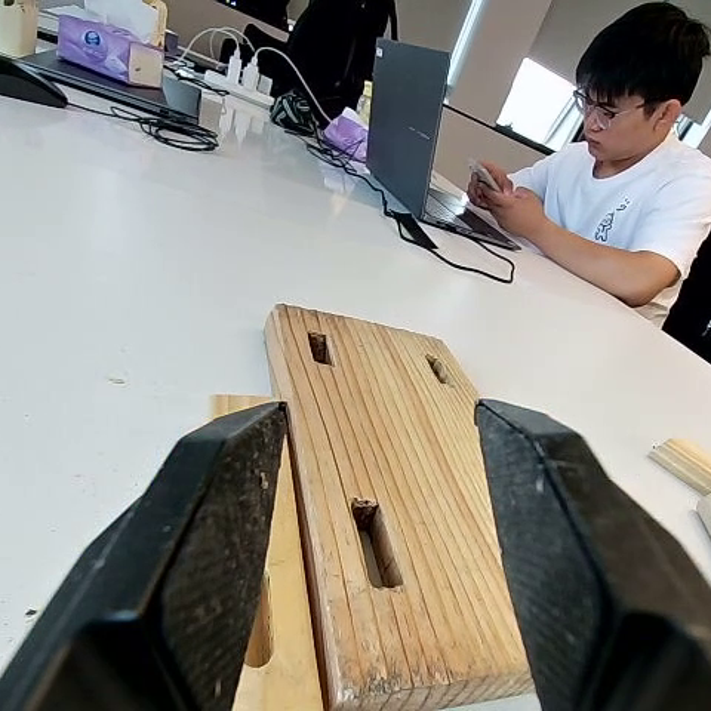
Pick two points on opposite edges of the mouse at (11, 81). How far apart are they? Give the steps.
Real size ≈ 4.3 cm
Endpoints: (8, 97), (17, 61)
Size in the image = √((17 - 8)² + (97 - 61)²) = 37 px
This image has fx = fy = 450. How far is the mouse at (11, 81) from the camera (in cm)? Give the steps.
Depth = focal length × real size / size in the image = 450 × 4.3 / 37 = 52.3 cm
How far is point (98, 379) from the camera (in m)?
0.215
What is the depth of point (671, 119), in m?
0.905
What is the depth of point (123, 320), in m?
0.259
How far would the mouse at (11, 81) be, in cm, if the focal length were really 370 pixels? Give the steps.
Depth = focal length × real size / size in the image = 370 × 4.3 / 37 = 43.0 cm
